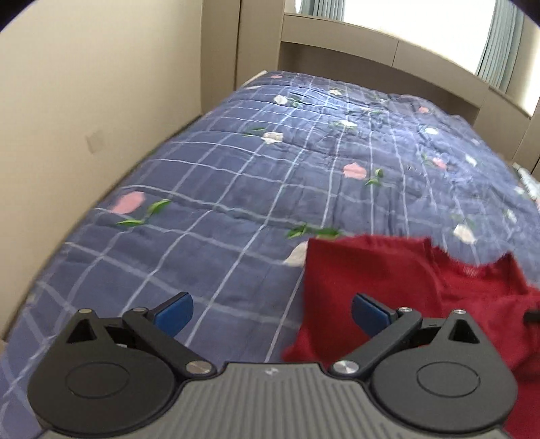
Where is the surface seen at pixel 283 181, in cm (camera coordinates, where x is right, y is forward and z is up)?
(1.6, 35.8, 7.7)

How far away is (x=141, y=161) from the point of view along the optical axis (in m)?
1.24

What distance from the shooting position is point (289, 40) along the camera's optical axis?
1.20m

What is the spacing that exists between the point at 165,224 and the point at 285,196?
15.9 centimetres

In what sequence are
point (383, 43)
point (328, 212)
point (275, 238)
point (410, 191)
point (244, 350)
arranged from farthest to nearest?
point (383, 43), point (410, 191), point (328, 212), point (275, 238), point (244, 350)

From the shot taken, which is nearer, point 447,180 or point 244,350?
point 244,350

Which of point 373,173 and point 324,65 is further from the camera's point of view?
point 324,65

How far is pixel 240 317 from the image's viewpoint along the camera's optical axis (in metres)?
0.22

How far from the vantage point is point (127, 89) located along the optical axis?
3.050ft

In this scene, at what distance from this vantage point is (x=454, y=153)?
0.57m

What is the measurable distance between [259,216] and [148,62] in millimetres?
1284

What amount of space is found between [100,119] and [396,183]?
1177 millimetres

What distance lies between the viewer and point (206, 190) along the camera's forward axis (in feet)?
1.07

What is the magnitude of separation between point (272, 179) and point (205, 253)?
159 mm

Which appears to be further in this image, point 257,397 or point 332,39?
point 332,39

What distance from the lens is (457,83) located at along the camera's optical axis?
40.74 inches

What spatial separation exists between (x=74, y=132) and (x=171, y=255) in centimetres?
96.9

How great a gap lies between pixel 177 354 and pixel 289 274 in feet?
0.64

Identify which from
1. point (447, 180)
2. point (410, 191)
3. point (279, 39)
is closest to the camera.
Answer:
point (410, 191)

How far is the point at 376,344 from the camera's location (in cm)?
7.0

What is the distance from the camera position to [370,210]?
336 mm

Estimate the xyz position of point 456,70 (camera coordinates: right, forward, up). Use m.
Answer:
(1.144, 0.978, 1.019)

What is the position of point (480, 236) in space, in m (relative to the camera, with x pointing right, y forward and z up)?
(0.367, 0.330, -0.004)
